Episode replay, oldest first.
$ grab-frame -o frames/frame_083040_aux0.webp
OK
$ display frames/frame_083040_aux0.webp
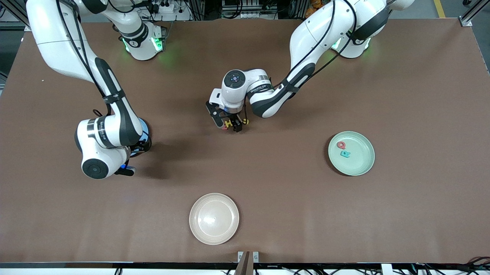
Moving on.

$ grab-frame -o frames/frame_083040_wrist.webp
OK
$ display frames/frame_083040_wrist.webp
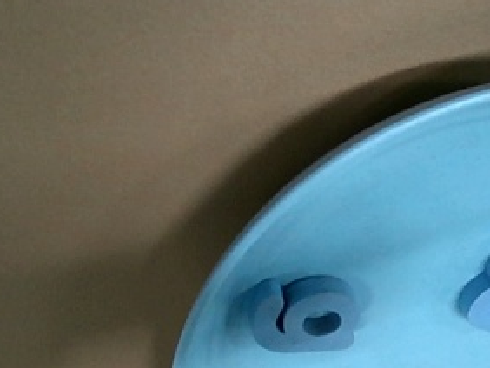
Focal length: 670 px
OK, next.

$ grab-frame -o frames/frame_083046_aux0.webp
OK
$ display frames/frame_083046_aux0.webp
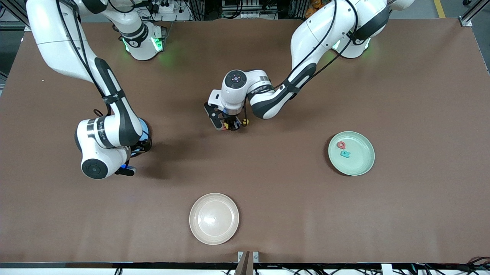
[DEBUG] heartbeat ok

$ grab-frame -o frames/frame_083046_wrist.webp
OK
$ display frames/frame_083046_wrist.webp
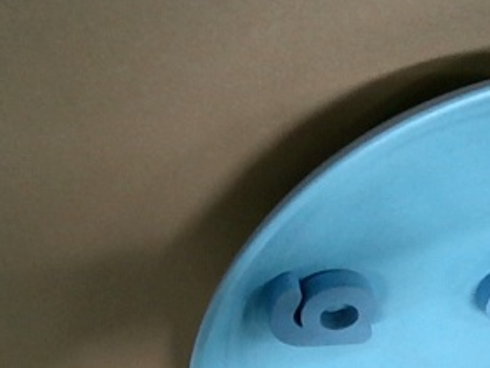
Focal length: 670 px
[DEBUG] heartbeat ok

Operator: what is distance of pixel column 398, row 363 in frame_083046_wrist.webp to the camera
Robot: about 0.218 meters
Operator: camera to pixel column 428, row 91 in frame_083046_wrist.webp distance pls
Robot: about 0.172 meters
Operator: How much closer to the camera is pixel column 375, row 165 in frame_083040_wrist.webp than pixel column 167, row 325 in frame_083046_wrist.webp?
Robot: 0.027 meters
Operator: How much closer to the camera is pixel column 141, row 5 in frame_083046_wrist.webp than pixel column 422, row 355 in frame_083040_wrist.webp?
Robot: 0.063 meters
